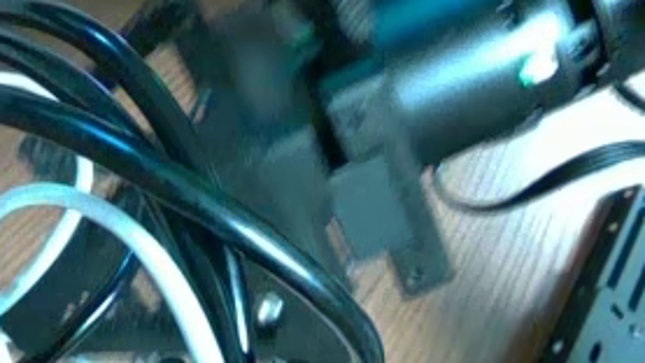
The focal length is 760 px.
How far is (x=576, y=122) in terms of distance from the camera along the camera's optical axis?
0.568 meters

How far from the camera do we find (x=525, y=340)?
0.478 m

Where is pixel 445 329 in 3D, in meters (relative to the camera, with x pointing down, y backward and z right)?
(0.084, -0.447, 0.069)

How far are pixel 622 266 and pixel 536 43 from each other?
0.368 metres

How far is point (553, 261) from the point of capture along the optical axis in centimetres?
51.1

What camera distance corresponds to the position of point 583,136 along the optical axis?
0.566m

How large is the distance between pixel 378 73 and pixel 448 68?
0.018 meters

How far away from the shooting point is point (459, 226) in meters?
0.476

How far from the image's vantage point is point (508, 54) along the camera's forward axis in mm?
182

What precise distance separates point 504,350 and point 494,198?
9.4 centimetres

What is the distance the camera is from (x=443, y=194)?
0.478 metres

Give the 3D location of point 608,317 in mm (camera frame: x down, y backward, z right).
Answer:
(82, -483, 172)

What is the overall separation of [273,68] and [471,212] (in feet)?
1.108

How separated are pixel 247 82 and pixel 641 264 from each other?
430 millimetres

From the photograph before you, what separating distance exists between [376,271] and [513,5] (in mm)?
270

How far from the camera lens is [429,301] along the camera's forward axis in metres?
0.447

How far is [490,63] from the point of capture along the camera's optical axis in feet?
0.594

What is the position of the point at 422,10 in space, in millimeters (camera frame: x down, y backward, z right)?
(-40, -177, 23)
